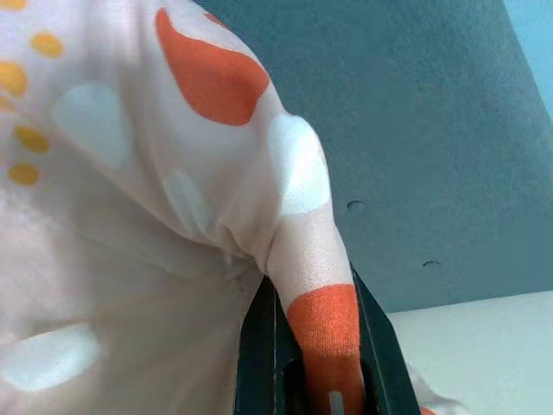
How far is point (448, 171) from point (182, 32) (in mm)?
371

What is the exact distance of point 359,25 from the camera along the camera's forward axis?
26.4 cm

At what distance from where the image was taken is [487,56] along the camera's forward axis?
27.9cm

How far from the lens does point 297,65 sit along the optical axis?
0.295 m

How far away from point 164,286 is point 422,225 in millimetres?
429

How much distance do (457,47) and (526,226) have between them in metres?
0.301

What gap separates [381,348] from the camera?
6.4 centimetres

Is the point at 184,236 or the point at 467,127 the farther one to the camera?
the point at 467,127

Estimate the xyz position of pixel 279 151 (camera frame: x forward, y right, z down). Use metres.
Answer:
(0.069, 0.001, -0.010)

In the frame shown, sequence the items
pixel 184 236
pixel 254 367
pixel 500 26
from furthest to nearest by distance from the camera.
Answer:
pixel 500 26 > pixel 184 236 > pixel 254 367

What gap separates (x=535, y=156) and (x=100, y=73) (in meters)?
0.412

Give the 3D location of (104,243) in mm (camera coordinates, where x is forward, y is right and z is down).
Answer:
(110, -54, 13)

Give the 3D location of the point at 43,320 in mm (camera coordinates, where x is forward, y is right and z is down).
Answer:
(113, -76, 38)

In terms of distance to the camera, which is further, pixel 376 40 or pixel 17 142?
pixel 376 40

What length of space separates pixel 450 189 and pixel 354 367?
399mm

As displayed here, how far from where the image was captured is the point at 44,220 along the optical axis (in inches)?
4.35

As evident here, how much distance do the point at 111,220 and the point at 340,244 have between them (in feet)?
0.241

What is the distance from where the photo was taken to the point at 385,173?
1.295 feet

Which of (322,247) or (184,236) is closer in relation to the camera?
(322,247)

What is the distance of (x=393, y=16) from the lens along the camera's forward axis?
0.846 feet

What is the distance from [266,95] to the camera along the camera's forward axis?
0.074m

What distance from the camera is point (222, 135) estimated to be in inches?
3.10

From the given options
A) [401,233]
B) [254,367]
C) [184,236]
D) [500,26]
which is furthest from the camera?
[401,233]
